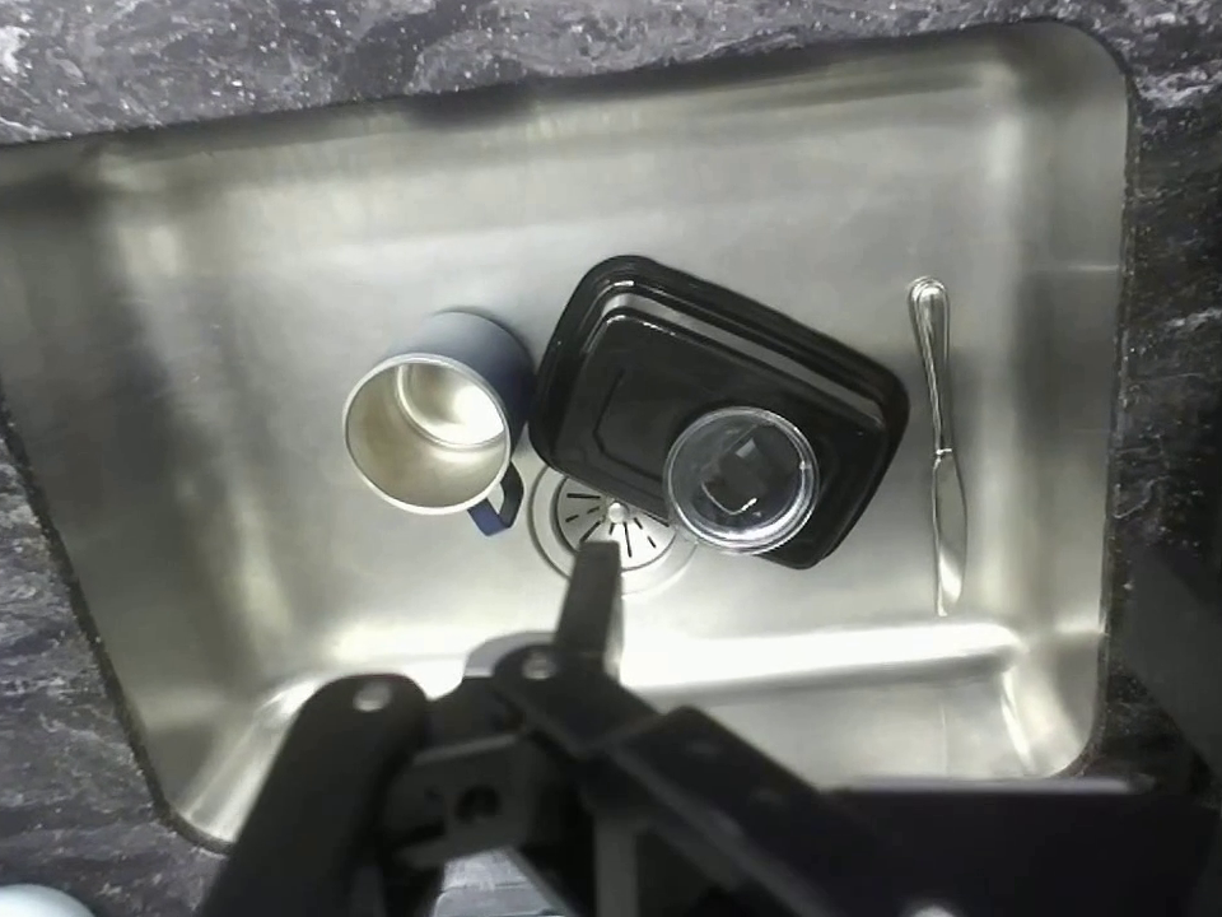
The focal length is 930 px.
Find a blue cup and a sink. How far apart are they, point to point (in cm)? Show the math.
Blue cup: at (441, 413), depth ~ 58.1 cm
Sink: at (213, 319), depth ~ 56.4 cm
Gap in the image plane ~ 14.4 cm
Depth gap = 58.1 - 56.4 = 1.7 cm
Total distance = sqrt(gap in the image plane**2 + depth gap**2) = sqrt(14.4**2 + 1.7**2) = 14.5 cm
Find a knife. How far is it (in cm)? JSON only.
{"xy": [938, 409], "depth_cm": 57.8}
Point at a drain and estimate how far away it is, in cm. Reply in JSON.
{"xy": [582, 511], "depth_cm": 61.3}
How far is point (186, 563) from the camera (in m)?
0.59
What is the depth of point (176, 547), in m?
0.58
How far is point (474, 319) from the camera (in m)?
0.55
